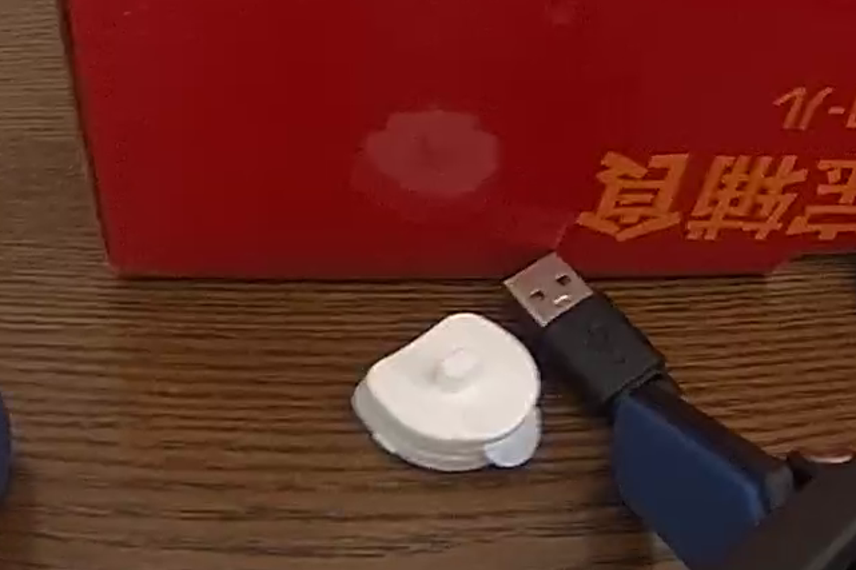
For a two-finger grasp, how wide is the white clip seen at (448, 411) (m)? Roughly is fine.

around 0.03 metres

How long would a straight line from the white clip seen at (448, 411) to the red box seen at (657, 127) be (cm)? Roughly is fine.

around 6 centimetres

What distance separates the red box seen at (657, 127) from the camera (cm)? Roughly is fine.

around 16 centimetres

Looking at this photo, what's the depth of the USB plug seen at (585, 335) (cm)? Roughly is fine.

around 16 centimetres

